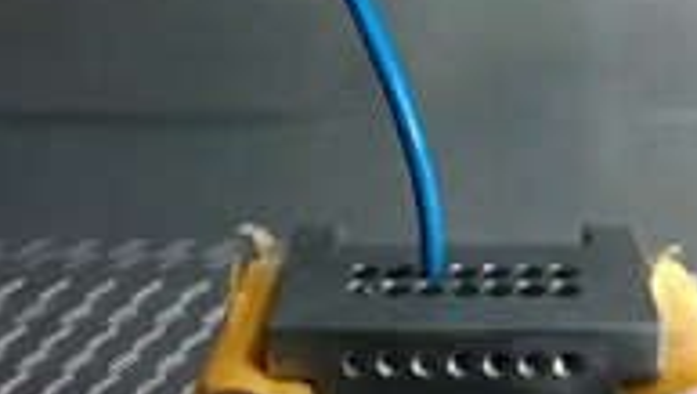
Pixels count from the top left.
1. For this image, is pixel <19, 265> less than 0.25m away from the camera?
No
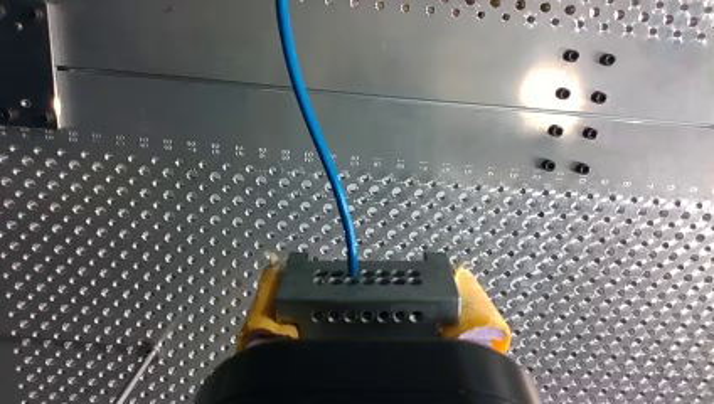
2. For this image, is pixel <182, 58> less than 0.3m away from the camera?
No
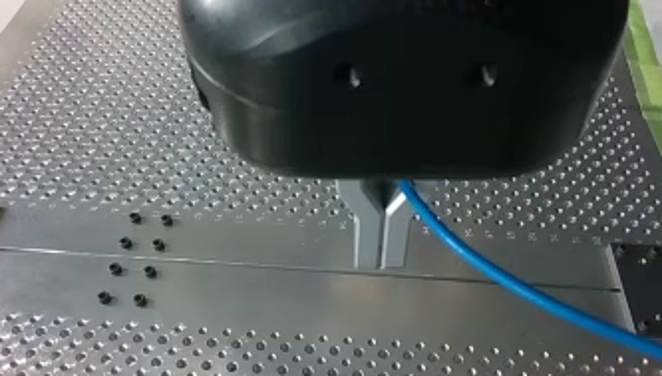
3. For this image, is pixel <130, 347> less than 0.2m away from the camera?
No
